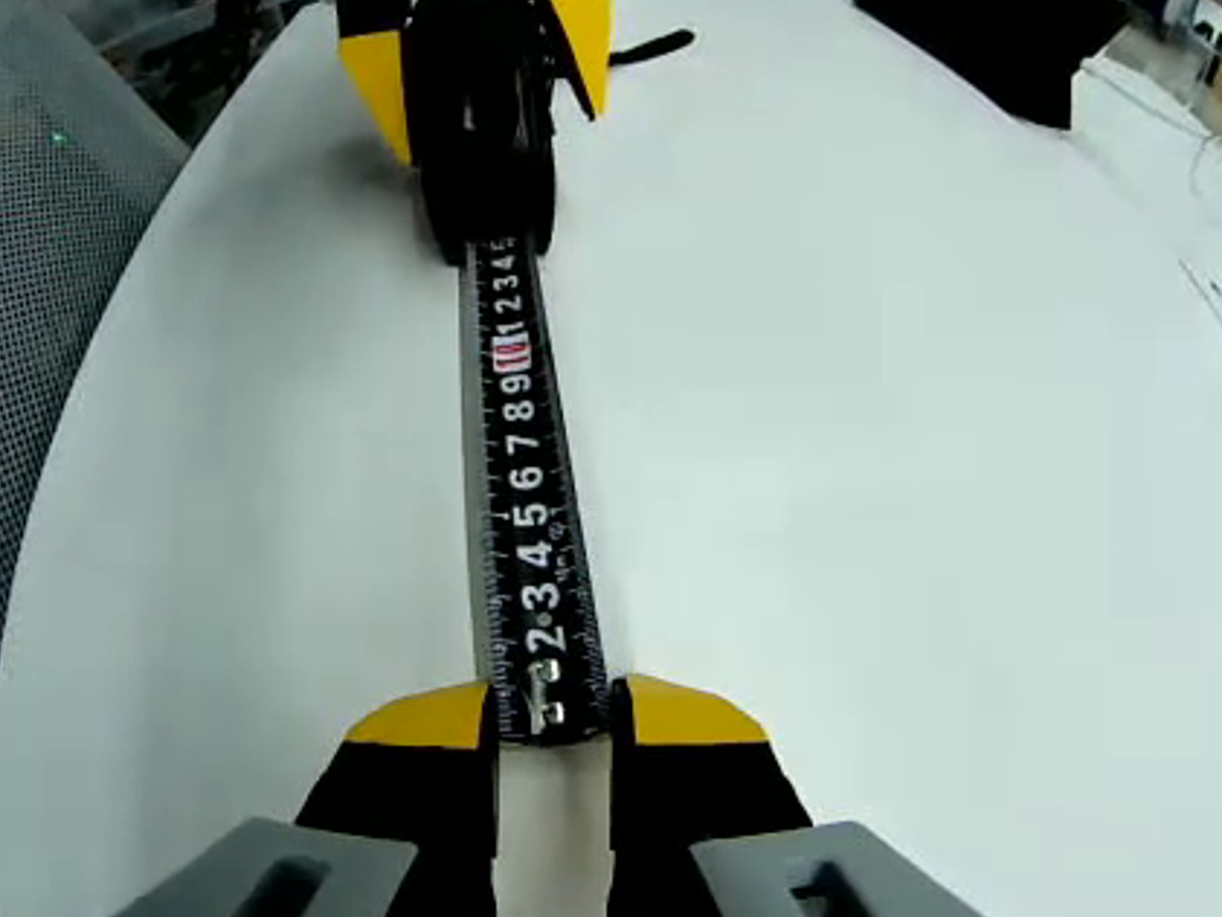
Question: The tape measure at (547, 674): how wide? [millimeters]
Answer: Around 23 mm across.

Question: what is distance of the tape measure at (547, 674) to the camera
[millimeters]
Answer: Estimated at 114 mm.

